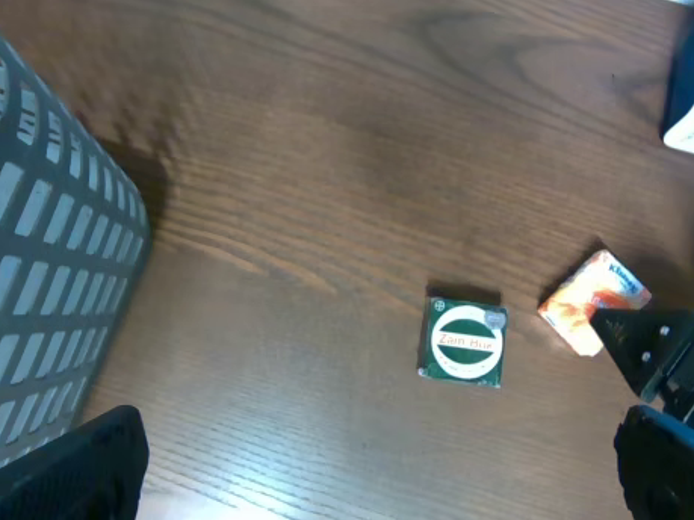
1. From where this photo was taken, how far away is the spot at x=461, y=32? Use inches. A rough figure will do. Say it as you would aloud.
Eighteen inches.
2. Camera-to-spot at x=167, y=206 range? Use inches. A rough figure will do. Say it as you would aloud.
Seventeen inches.
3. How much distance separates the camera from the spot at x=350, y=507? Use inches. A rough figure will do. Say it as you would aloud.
Fifteen inches.
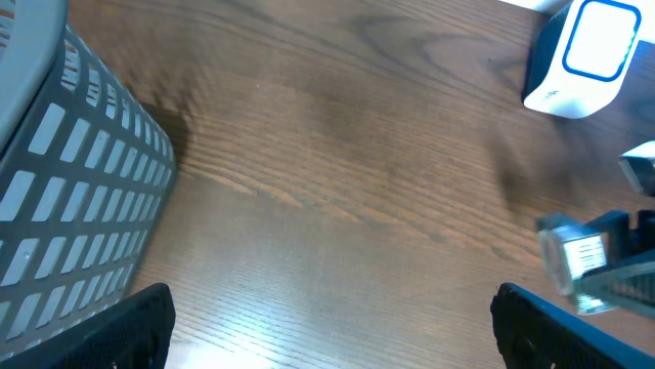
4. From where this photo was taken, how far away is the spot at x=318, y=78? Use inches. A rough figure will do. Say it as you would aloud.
Seventeen inches.
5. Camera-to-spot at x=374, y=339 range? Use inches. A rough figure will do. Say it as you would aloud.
Fifteen inches.
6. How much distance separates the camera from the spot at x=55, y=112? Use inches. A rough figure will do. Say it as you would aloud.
Seven inches.
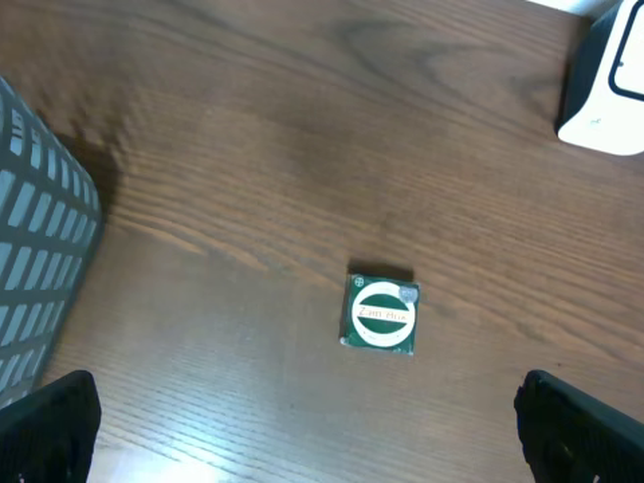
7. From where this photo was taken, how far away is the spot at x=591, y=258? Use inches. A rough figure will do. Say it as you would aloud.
Seventeen inches.
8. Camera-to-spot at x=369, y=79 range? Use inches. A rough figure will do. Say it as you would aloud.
Eighteen inches.
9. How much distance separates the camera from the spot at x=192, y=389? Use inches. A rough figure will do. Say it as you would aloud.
Fifteen inches.
